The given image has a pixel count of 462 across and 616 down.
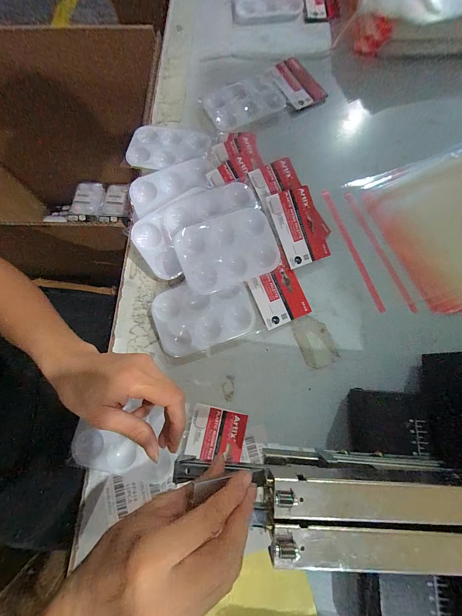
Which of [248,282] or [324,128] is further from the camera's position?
[324,128]

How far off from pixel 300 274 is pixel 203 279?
13.0 centimetres

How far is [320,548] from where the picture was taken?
16.8cm

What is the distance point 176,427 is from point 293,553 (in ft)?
0.385

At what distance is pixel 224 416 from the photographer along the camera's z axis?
0.934 ft

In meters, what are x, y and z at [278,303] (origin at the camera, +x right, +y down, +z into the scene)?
(0.063, -0.005, 0.316)

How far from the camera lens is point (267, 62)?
427 mm

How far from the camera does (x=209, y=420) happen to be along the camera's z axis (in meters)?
0.285

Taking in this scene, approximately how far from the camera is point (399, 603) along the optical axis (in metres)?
0.212

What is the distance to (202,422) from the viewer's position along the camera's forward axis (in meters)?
0.284

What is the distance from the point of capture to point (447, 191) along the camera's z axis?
35.7 cm

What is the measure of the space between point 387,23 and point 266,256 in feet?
1.332

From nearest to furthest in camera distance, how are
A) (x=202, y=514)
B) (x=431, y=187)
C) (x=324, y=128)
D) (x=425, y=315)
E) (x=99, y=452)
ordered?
(x=202, y=514) → (x=99, y=452) → (x=425, y=315) → (x=431, y=187) → (x=324, y=128)

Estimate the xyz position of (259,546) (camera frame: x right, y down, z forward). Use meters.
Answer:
(0.031, 0.260, 0.261)

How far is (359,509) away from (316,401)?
126mm

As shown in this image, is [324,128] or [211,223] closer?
[211,223]

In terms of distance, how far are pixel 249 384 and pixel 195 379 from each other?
7.0cm

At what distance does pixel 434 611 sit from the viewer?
0.690 feet

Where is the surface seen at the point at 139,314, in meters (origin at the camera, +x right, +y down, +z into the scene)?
(-0.127, 0.008, 0.330)

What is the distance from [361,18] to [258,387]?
1.929 feet

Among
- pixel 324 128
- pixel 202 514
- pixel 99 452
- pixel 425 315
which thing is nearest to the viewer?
pixel 202 514

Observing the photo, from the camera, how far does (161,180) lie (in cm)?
34.0

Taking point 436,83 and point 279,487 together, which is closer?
point 279,487
